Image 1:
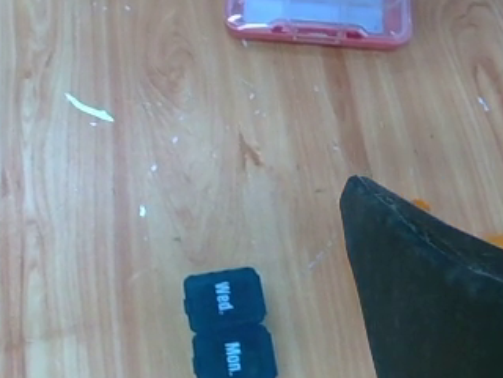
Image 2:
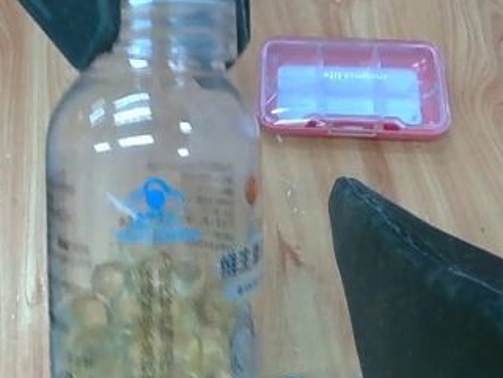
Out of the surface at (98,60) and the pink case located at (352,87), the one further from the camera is the pink case located at (352,87).
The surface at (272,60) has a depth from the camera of 392 mm.
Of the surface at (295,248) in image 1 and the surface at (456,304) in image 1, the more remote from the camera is the surface at (295,248) in image 1.
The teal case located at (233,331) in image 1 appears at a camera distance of 316 mm.
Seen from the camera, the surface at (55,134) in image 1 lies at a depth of 354 mm.
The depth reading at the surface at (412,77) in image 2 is 393 mm.
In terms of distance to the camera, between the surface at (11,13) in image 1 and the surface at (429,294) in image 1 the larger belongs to the surface at (11,13) in image 1.
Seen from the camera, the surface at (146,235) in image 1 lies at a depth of 346 mm.
